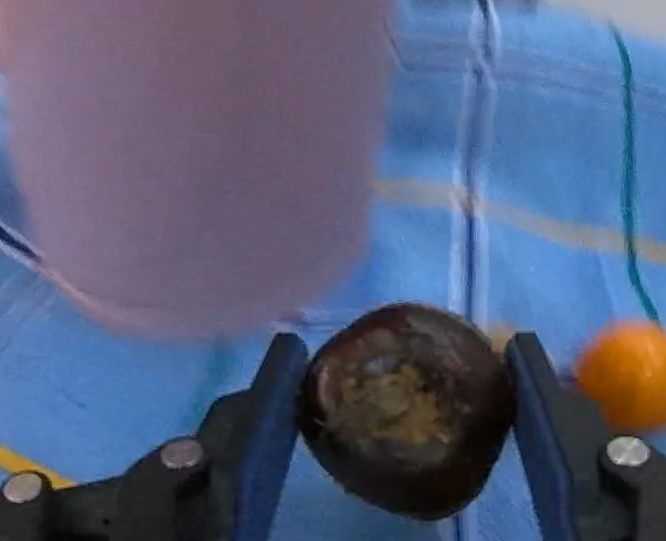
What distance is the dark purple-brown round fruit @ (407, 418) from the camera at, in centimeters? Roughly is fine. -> approx. 10 centimeters
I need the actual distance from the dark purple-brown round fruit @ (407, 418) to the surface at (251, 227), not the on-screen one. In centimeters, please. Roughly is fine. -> approx. 8 centimeters
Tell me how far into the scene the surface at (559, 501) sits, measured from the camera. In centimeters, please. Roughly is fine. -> approx. 7 centimeters
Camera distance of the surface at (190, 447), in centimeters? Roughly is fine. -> approx. 8 centimeters
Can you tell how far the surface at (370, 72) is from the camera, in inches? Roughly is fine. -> approx. 6 inches
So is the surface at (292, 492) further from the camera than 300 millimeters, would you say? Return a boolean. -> false
